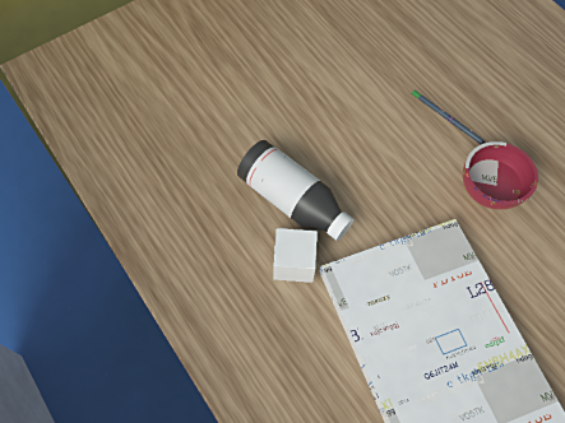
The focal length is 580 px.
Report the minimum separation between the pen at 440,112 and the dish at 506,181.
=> 1 cm.
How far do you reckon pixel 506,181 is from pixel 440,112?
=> 12 cm.
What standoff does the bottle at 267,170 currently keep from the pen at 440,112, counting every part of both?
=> 19 cm.
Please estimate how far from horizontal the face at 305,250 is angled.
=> 0°.
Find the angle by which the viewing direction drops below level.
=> 64°.
